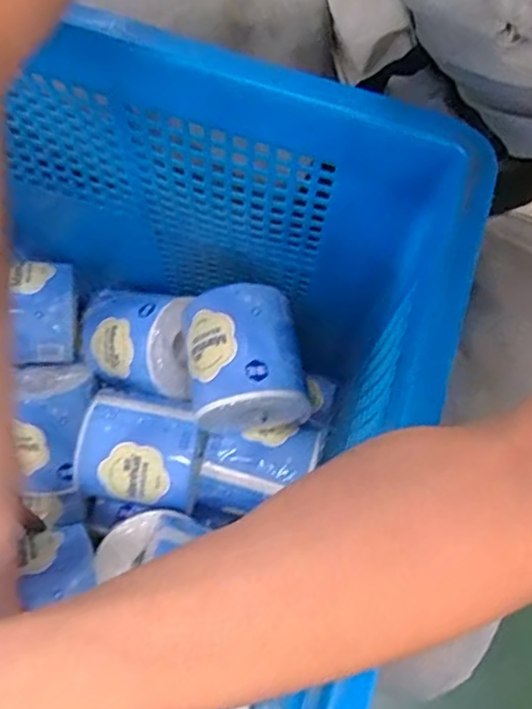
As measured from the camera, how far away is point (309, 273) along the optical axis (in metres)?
0.531

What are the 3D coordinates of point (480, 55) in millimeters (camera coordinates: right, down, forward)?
(112, -156, 324)

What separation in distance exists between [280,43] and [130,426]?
13.74 inches

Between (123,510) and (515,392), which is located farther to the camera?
(123,510)

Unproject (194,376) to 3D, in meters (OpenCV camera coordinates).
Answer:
(-0.062, 0.019, 0.549)

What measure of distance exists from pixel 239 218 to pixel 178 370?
199 millimetres

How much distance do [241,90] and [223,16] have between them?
18.3 cm

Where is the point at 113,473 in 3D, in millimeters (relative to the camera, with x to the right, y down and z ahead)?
(-137, 107, 569)

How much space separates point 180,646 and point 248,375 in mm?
321

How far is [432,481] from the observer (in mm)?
237

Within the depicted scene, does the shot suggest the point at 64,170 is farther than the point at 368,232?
Yes

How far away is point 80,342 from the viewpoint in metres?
0.655

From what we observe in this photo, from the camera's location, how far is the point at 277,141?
384mm

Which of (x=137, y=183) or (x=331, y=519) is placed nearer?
(x=331, y=519)

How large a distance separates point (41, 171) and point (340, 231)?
0.249 m

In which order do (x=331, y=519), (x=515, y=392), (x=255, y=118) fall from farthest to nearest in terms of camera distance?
(x=515, y=392), (x=255, y=118), (x=331, y=519)

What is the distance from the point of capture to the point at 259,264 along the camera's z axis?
0.538m

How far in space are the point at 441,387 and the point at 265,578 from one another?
0.437 feet

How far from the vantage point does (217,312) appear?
550 mm

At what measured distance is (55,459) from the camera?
0.622 m

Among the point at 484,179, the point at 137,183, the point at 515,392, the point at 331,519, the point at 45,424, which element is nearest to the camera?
the point at 331,519

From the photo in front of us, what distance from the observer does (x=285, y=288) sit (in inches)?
22.41

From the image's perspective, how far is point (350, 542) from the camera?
224 mm
